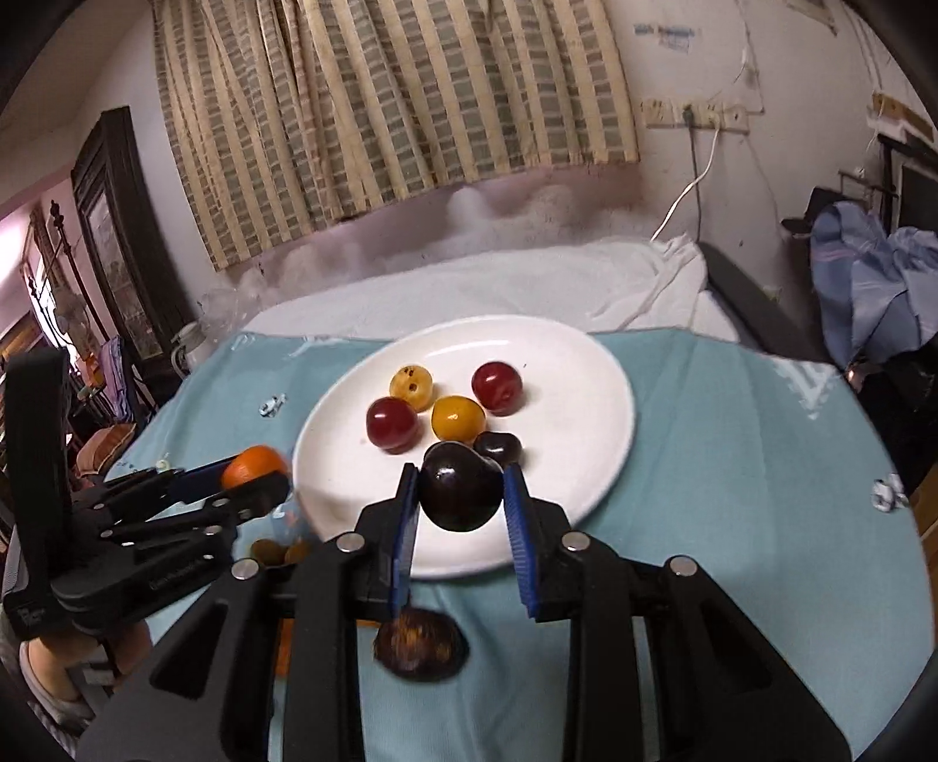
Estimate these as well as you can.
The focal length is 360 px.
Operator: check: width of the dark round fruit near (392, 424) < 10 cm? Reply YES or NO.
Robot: YES.
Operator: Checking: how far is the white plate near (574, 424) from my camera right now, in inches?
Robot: 9.8 in.
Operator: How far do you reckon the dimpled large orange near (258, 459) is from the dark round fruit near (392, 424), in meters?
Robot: 0.109 m.
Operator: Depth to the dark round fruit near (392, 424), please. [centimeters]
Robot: 26.2 cm.
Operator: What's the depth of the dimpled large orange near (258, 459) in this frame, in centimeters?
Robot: 17.0 cm.
